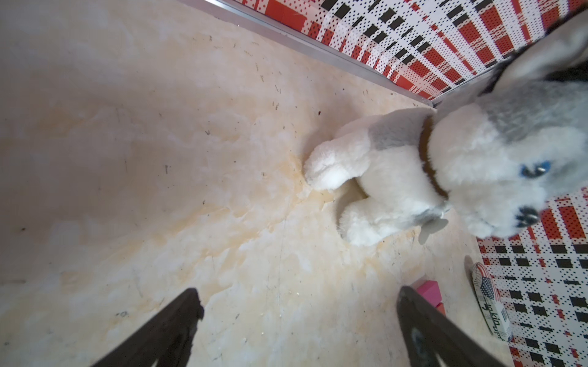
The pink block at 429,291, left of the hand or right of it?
right
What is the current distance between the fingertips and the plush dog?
148 mm
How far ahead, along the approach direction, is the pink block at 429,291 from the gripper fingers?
150 mm
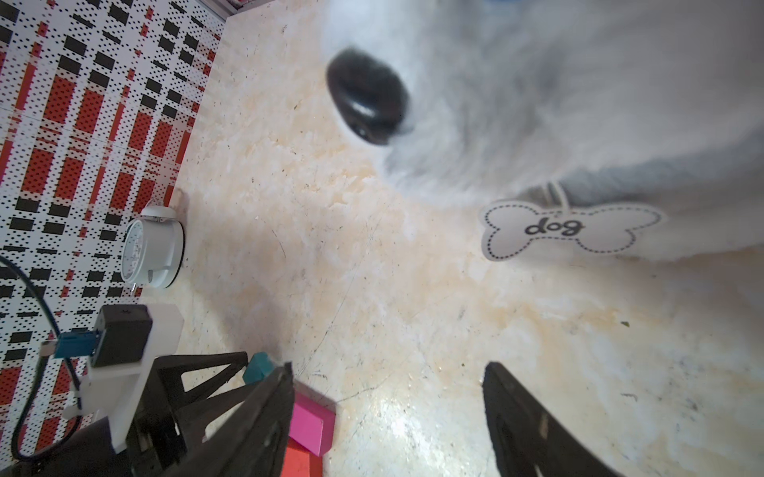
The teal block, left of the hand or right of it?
left
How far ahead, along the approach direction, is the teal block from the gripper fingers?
141 mm
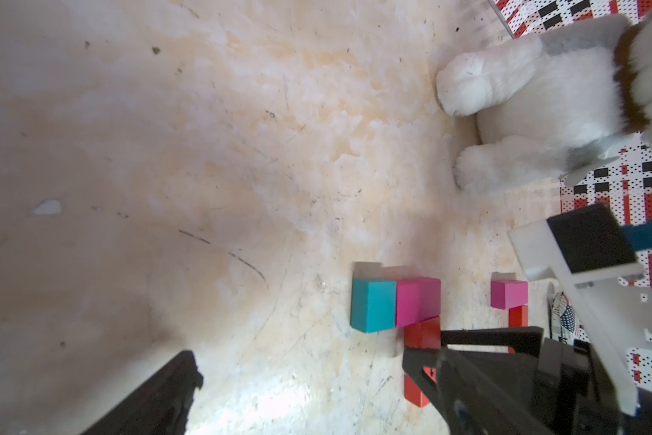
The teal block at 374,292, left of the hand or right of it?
right
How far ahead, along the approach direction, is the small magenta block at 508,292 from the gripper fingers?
170 mm
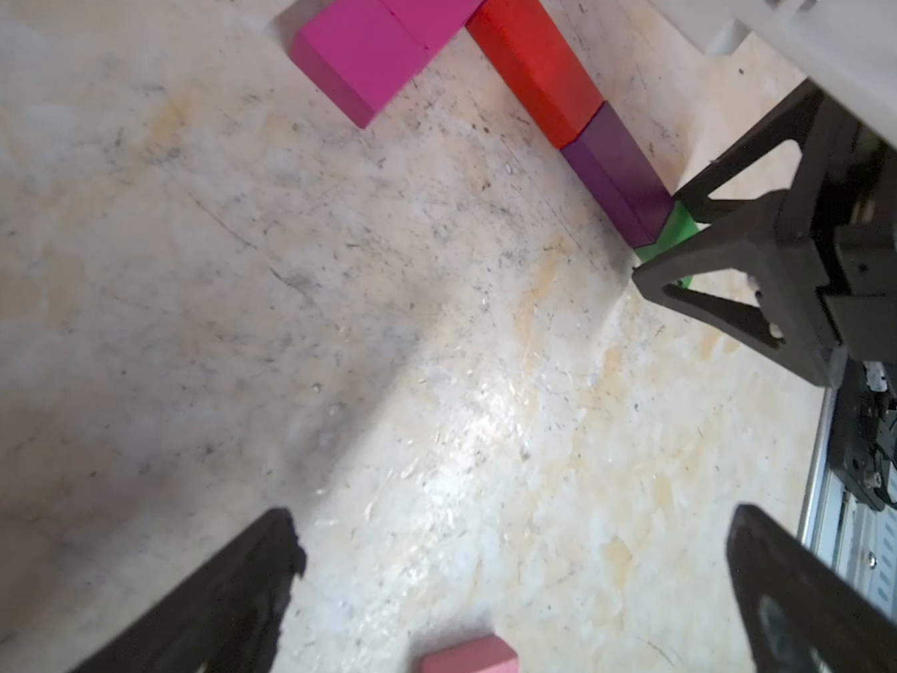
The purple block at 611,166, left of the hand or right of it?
right
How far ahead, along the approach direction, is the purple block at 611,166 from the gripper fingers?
138 mm
